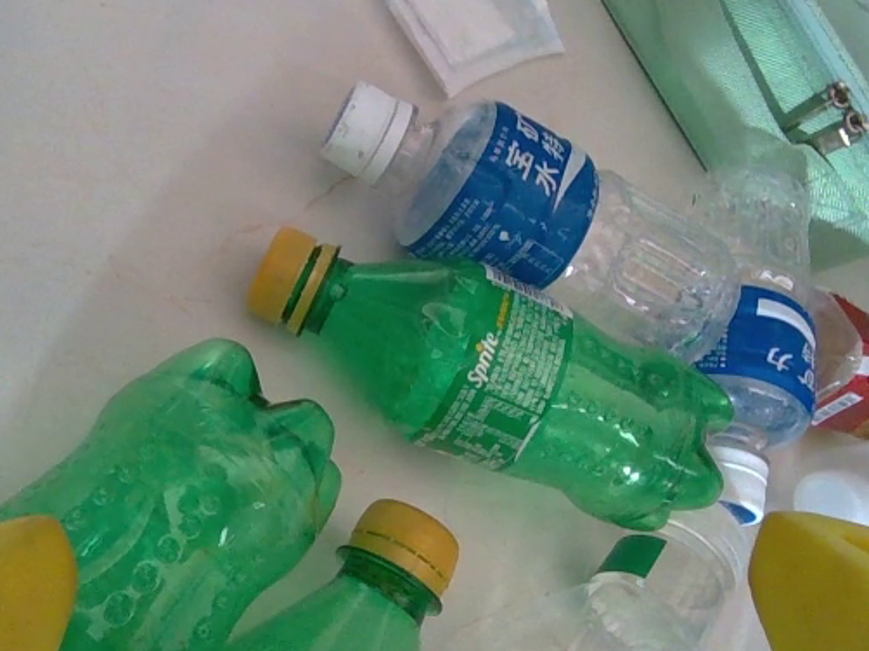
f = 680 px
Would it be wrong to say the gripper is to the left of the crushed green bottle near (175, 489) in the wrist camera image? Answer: yes
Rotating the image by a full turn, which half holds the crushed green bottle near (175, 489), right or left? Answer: left
